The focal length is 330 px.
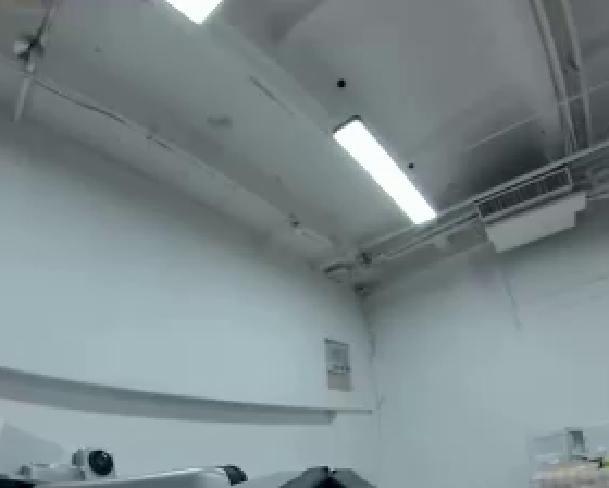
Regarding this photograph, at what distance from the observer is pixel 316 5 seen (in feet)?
6.079

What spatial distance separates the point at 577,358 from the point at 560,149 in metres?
1.956

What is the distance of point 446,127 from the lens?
2.590 metres

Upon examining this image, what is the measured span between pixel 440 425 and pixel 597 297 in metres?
2.029

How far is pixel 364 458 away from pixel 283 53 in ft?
12.203

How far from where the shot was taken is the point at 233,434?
219.2 centimetres

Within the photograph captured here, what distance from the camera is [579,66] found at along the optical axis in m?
1.908

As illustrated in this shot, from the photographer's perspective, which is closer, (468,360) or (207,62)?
(207,62)

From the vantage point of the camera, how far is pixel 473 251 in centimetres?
347.3

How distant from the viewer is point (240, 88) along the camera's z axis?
87.18 inches

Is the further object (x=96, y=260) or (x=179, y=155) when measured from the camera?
(x=179, y=155)

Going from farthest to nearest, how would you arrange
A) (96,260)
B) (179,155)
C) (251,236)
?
(251,236) → (179,155) → (96,260)

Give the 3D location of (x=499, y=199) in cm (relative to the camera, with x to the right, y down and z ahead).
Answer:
(167.3, -43.9, 261.9)

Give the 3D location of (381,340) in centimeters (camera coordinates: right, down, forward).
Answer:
(94.2, 116.9, 381.4)

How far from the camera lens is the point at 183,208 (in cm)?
266.0

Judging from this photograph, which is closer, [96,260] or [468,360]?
[96,260]

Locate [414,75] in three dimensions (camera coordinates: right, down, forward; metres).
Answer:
(0.761, -1.239, 2.244)

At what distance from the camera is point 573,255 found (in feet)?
8.856

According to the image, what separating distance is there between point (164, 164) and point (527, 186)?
2.930 m

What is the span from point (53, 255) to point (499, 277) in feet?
12.621

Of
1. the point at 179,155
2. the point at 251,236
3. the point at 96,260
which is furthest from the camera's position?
the point at 251,236

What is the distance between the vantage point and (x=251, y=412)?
7.822 ft

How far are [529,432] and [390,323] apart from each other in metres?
1.986
